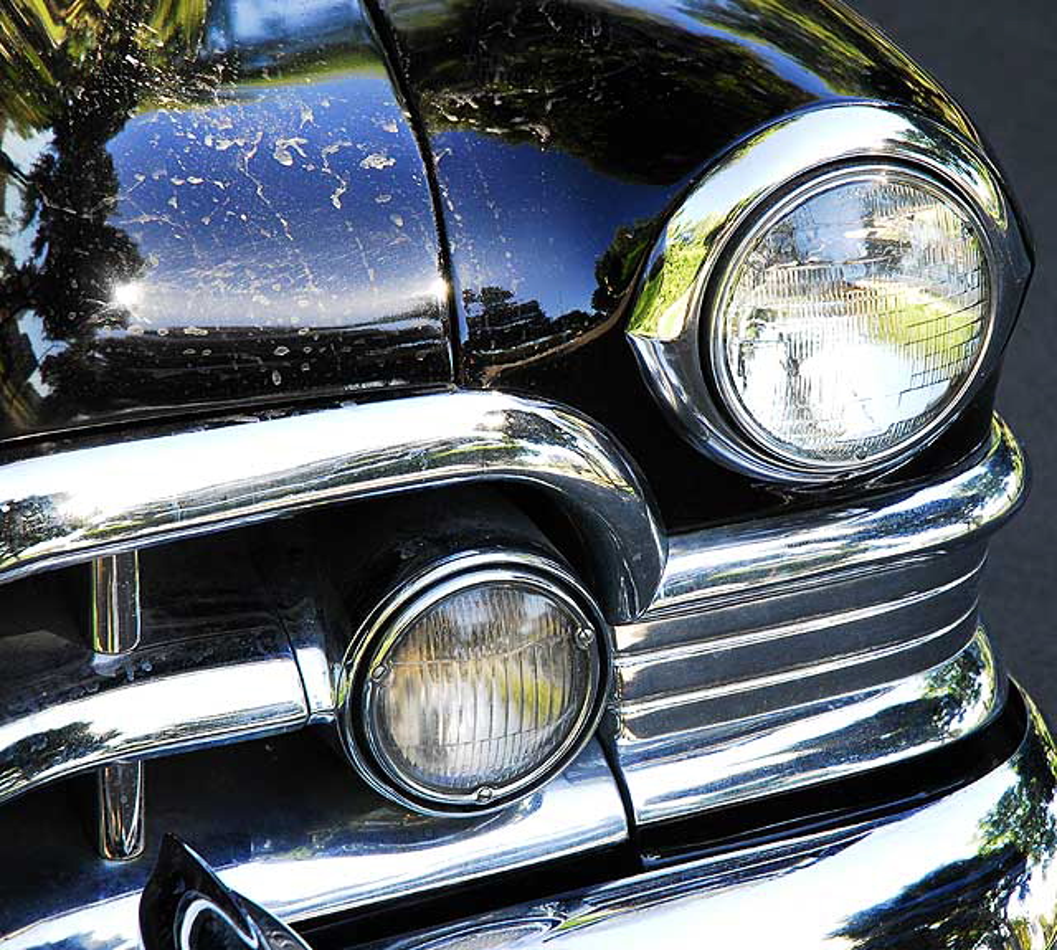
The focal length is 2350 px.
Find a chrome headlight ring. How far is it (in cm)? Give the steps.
Position in the image: (753, 199)
Edge pixels: (651, 387), (962, 139)
Apparent size = √((962 − 651)² + (387 − 139)²) = 398 px
True size ≈ 21.2 cm
Distance = focal length × true size ÷ apparent size = 2350 × 21.2 ÷ 398 = 125.2 cm
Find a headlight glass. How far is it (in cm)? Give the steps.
Position in the image: (851, 316)
Edge pixels: (762, 445), (940, 187)
Apparent size = √((940 − 762)² + (445 − 187)²) = 313 px
True size ≈ 17.0 cm
Distance = focal length × true size ÷ apparent size = 2350 × 17.0 ÷ 313 = 127.6 cm
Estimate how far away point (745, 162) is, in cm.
124.8
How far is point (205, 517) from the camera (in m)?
1.173
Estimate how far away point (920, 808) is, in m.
1.434
